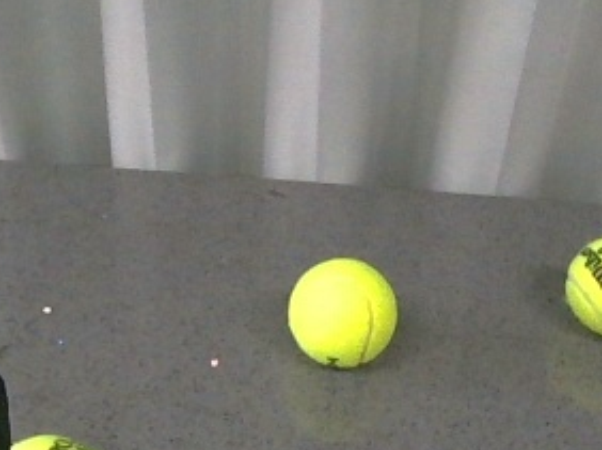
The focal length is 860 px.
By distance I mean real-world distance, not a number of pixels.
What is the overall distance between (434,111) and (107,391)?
1.243ft

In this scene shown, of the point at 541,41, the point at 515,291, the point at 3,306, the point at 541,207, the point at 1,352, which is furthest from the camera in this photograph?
the point at 541,207

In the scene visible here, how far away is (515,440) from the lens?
49.1cm

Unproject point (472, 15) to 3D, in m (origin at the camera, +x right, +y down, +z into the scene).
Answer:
(0.135, -0.165, 0.677)

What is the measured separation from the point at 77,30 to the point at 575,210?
0.452m

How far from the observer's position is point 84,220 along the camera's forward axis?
26.20 inches

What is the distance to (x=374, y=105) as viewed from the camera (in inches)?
28.63

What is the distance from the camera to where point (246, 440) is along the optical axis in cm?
47.4

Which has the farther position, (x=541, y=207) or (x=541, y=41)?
(x=541, y=207)

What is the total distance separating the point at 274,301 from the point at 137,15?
26.2 cm

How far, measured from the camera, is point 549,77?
2.308ft

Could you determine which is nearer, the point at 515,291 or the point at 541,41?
the point at 515,291

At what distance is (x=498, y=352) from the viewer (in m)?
0.559

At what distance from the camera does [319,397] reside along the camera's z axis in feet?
1.668

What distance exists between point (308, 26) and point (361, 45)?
0.047 meters

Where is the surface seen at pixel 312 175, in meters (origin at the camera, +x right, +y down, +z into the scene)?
(0.010, -0.043, 0.750)

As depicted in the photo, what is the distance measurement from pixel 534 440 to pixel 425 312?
12.9 centimetres

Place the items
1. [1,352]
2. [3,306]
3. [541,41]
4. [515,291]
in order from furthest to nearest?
[541,41] > [515,291] > [3,306] > [1,352]

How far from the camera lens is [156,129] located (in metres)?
0.735

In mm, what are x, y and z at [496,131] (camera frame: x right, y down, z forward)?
(163, -79, 721)

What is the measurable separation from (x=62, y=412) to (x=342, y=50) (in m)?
0.366

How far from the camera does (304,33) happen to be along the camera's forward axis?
68.4 cm

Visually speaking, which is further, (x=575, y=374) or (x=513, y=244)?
(x=513, y=244)
